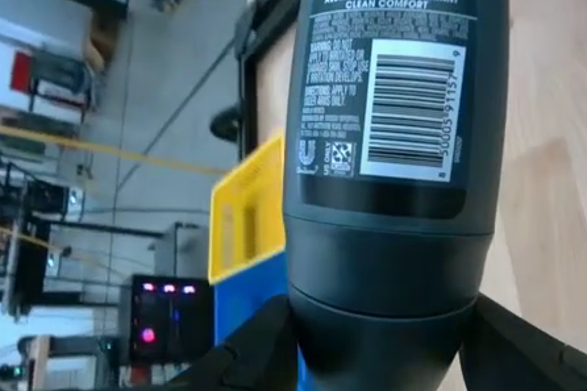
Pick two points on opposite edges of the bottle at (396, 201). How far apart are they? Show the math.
Physical size ≈ 4.1 cm
Edge pixels: (284, 196), (495, 207)
Apparent size = √((495 - 284)² + (207 - 196)²) = 211 px
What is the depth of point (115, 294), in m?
3.227
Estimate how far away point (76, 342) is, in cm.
237.4
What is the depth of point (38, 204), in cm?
246.0
